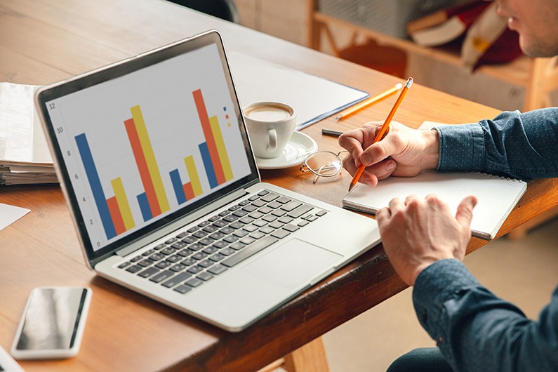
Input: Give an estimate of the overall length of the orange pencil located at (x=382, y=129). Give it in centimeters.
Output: 17
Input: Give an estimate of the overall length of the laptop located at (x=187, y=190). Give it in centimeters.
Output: 37
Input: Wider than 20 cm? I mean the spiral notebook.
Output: No.
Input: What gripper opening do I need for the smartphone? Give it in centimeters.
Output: 7
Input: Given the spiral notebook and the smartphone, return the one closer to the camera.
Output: smartphone
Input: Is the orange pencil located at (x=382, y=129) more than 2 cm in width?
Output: No.
